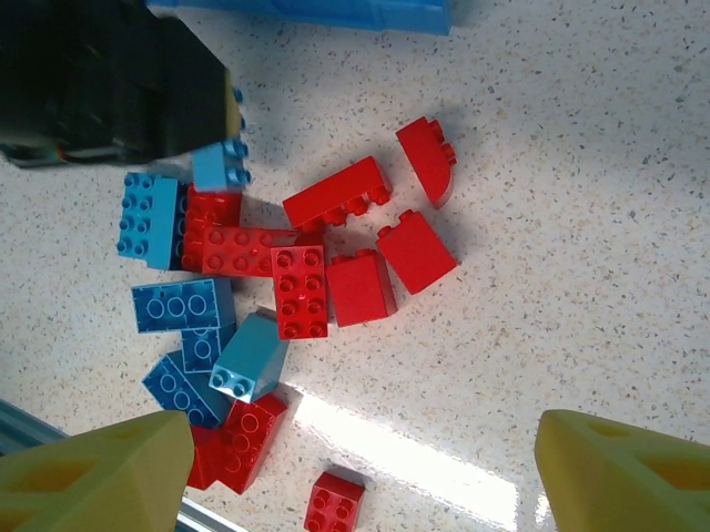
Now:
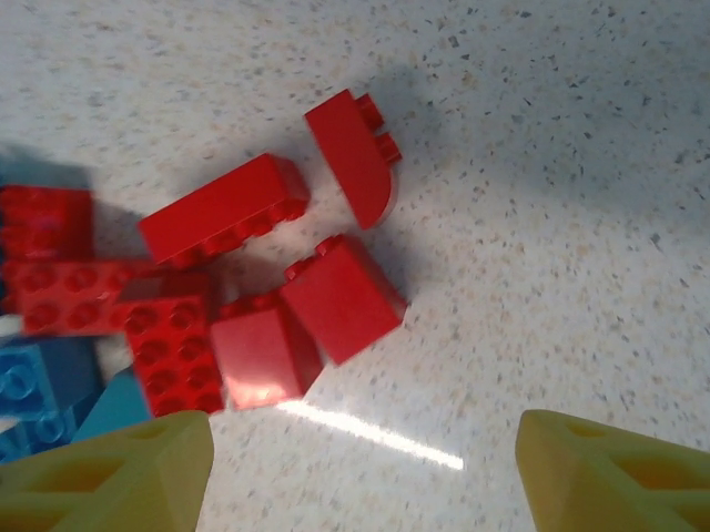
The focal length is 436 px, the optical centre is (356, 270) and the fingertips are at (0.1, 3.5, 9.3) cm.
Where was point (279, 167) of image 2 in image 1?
[376, 165]
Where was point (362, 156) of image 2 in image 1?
[432, 156]
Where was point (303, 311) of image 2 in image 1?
[389, 258]
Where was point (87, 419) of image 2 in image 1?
[231, 340]
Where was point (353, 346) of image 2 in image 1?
[423, 280]
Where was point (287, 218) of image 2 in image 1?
[378, 203]
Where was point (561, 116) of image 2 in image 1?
[563, 135]
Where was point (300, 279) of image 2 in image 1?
[388, 236]
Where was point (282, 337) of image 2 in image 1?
[375, 274]
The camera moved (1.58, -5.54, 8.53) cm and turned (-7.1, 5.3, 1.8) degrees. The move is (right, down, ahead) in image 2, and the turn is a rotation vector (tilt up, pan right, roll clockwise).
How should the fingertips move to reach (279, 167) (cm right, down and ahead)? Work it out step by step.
Same point in image 1: (376, 165)
Lens distortion: small
Corrected for the turn = (376, 165) rotated by (7.1, -5.3, -1.8) degrees = (331, 106)
Shift in y = 106 − 167 = -61 px
Pixels from centre = 106 − 270 = -164 px
Depth = (focal length × move down − pixels from centre × move ahead) / shift = (436 × (-5.54) − (-164) × 8.53) / (-61) = (-2415.44 − (-1398.92)) / (-61) = -1016.52 / (-61) = 16.7 cm
Right of the camera = (x − centre x) × depth / focal length = (279 − 356) × 16.7 / 436 = -2.9 cm
Down from the camera = (y − centre y) × depth / focal length = (167 − 270) × 16.7 / 436 = -3.9 cm
Offset = (right, down, depth) − fingertips = (-2.9, -3.9, 16.7) − (0.1, 3.5, 9.3) = (-3.0, -7.4, 7.4) cm
Between the fingers? no
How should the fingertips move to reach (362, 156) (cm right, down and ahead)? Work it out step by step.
Same point in image 1: (432, 156)
Lens distortion: small
Corrected for the turn = (432, 156) rotated by (7.1, -5.3, -1.8) degrees = (389, 96)
Shift in y = 96 − 156 = -60 px
Pixels from centre = 96 − 270 = -174 px
Depth = (focal length × move down − pixels from centre × move ahead) / shift = (436 × (-5.54) − (-174) × 8.53) / (-60) = (-2415.44 − (-1484.22)) / (-60) = -931.22 / (-60) = 15.5 cm
Right of the camera = (x − centre x) × depth / focal length = (362 − 356) × 15.5 / 436 = 0.2 cm
Down from the camera = (y − centre y) × depth / focal length = (156 − 270) × 15.5 / 436 = -4.1 cm
Offset = (right, down, depth) − fingertips = (0.2, -4.1, 15.5) − (0.1, 3.5, 9.3) = (0.1, -7.6, 6.2) cm
Between the fingers? no
